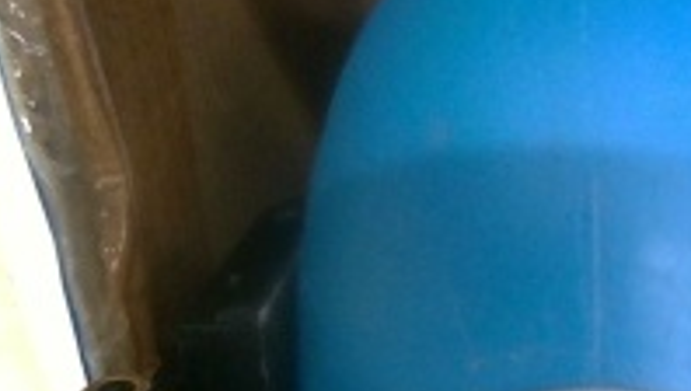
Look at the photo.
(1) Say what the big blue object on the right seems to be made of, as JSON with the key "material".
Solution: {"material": "plastic"}
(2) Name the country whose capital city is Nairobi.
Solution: Kenya
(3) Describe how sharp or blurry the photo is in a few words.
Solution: Blurry and low in detail
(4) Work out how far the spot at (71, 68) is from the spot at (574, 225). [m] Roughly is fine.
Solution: 0.05 meters
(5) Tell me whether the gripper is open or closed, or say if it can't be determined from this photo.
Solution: Can't be determined
